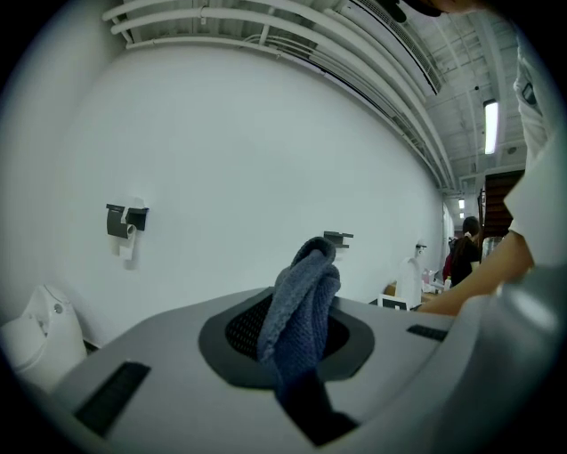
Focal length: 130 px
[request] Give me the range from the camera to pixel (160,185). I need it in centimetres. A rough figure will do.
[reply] 48 cm
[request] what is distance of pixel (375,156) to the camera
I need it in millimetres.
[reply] 1033 mm
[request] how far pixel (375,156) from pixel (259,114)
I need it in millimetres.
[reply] 1082 mm
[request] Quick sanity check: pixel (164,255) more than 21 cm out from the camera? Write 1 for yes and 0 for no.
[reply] 1
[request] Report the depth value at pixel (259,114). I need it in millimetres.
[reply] 644 mm
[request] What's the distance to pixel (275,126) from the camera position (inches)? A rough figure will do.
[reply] 27 in
